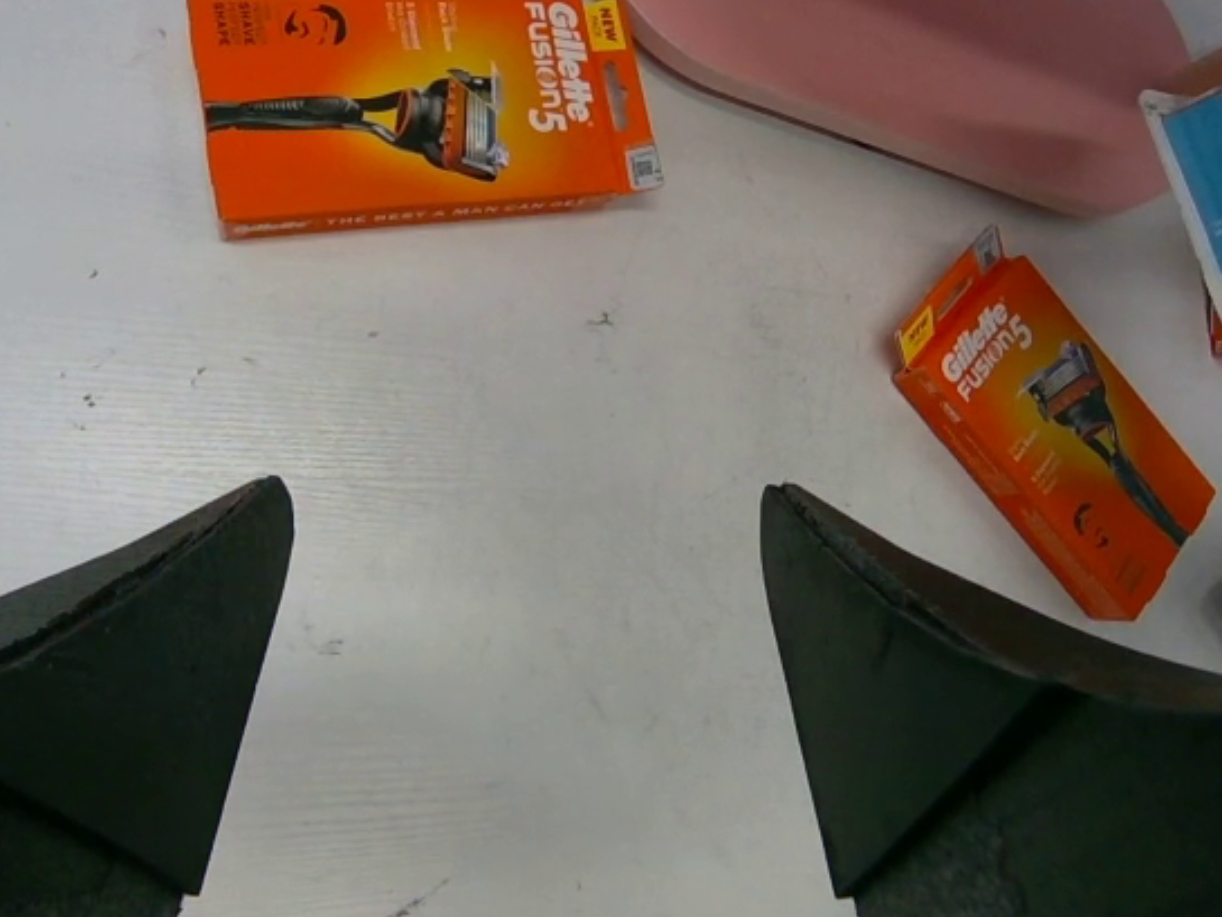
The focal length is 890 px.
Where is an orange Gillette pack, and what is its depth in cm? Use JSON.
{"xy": [1003, 373], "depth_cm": 44.8}
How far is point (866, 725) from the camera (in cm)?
10.0
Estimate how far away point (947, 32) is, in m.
0.472
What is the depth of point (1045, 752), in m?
0.063
